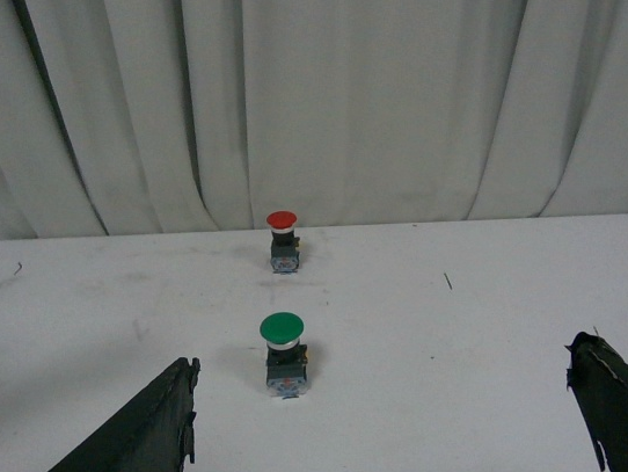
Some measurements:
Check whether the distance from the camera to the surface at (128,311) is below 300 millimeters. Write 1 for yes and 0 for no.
0
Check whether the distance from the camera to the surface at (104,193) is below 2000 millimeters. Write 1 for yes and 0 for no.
1
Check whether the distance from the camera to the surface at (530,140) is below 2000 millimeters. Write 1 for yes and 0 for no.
1
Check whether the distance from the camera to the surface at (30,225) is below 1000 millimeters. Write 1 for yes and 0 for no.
1
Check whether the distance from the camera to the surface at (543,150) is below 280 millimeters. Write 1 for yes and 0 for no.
0
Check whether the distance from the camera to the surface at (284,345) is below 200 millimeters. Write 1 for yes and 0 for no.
0
